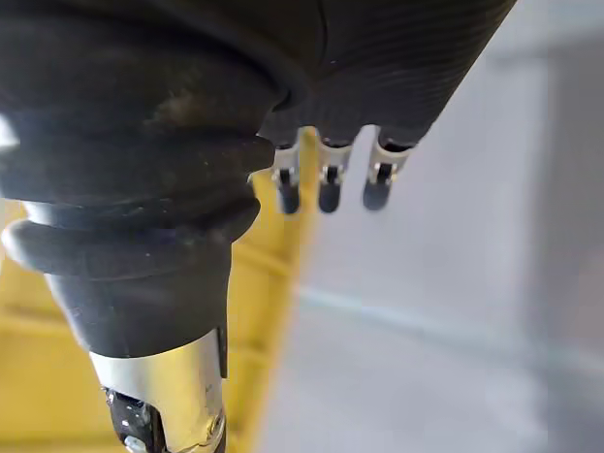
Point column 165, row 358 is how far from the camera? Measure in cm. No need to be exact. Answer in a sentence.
In this image, the depth of point column 165, row 358 is roughly 6 cm.

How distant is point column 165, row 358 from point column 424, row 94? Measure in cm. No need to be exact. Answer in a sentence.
From point column 424, row 94 to point column 165, row 358 it is 9 cm.

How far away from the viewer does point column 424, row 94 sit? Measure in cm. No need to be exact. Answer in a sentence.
The photo places point column 424, row 94 at a depth of 8 cm.

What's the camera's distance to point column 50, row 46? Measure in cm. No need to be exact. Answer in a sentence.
In camera coordinates, point column 50, row 46 has a depth of 4 cm.

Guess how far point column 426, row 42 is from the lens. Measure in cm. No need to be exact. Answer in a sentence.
The photo places point column 426, row 42 at a depth of 6 cm.

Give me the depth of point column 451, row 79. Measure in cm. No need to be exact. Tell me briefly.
The scene depth at point column 451, row 79 is 8 cm.

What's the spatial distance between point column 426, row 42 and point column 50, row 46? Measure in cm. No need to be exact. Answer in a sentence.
The distance of point column 426, row 42 from point column 50, row 46 is about 6 cm.

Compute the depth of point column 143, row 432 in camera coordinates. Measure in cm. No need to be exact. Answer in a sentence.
The distance between the lens and point column 143, row 432 is 7 cm.

